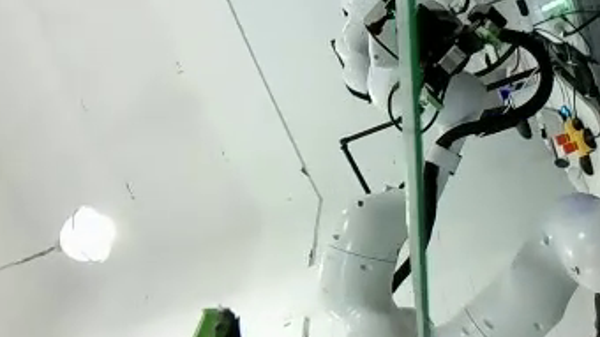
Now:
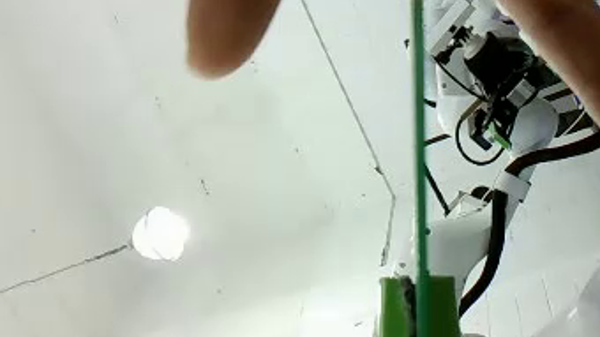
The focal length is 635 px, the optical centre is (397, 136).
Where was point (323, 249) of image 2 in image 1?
[250, 252]
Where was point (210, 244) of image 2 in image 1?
[137, 248]
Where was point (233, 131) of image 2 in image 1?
[160, 133]
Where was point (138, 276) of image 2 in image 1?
[66, 279]
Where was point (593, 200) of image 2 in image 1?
[519, 199]
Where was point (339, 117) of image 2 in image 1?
[265, 118]
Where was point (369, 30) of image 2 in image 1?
[296, 32]
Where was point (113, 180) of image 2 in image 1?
[40, 184]
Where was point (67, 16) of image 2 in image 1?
out of view
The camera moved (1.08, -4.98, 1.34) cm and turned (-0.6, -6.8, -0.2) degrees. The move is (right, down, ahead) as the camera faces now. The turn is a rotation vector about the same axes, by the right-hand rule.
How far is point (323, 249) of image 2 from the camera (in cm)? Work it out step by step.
Same point in image 1: (250, 252)
Lens distortion: small
Without the rotation = (250, 252) rotated by (0.6, 6.8, 0.2) degrees = (327, 243)
Shift in y = 243 - 249 = -6 px, too small to triangulate
Depth by eye: about 568.7 cm
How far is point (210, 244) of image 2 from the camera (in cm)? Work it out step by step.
Same point in image 1: (137, 248)
Lens distortion: too large to triangulate
Depth by eye: about 609.8 cm
